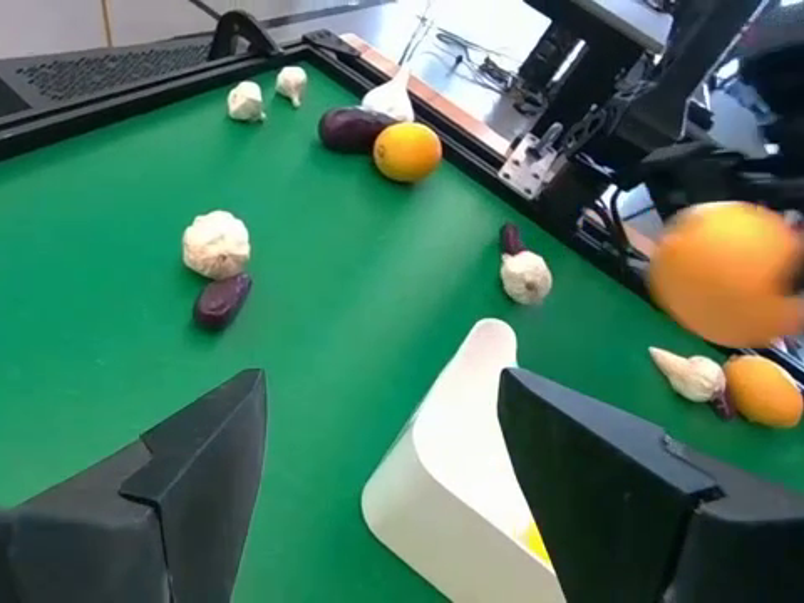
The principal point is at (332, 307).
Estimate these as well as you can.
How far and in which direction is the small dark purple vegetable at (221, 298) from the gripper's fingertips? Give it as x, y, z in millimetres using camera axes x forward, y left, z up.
(236, 81, 24)
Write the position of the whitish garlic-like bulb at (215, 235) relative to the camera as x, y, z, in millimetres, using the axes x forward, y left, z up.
(358, 77, 47)
